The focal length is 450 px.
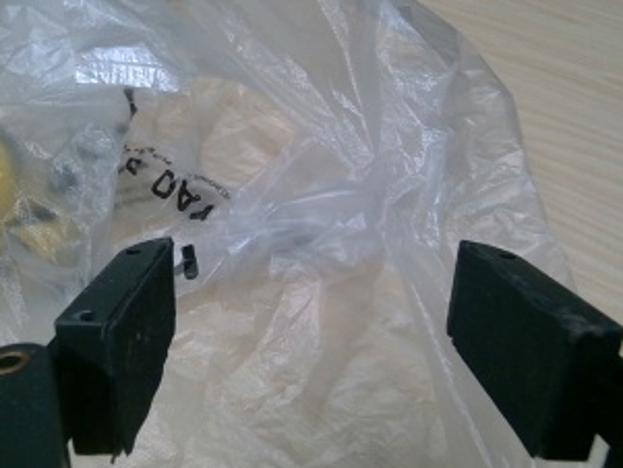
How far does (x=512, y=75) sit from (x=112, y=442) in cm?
31.6

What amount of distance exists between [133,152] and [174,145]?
2.7 centimetres

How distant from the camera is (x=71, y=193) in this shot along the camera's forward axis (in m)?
0.169

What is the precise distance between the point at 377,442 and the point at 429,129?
13.2cm

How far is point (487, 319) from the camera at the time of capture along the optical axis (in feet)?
0.291

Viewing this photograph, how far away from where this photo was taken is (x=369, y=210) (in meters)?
0.210

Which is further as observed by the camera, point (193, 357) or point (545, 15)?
point (545, 15)

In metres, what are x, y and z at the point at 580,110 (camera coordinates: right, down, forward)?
(0.159, -0.074, 0.283)

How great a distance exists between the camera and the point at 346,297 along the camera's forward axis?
196 millimetres

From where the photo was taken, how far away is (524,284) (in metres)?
0.081

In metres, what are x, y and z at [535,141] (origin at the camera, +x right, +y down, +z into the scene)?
(0.126, -0.052, 0.267)

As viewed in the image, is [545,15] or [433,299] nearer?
[433,299]

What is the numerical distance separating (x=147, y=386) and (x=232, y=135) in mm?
194

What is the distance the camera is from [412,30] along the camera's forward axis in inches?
8.72

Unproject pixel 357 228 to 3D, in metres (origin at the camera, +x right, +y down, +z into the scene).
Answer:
(0.020, -0.002, 0.208)

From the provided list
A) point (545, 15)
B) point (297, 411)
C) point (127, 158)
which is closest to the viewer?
point (297, 411)

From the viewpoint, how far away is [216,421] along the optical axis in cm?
16.7

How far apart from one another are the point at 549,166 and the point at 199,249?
19.3 cm

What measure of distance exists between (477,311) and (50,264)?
0.470 ft

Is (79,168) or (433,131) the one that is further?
(433,131)

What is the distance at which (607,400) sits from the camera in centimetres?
7.1

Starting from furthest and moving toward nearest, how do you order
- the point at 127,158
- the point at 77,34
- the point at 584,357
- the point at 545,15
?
1. the point at 545,15
2. the point at 127,158
3. the point at 77,34
4. the point at 584,357

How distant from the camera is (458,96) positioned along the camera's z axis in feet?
0.719
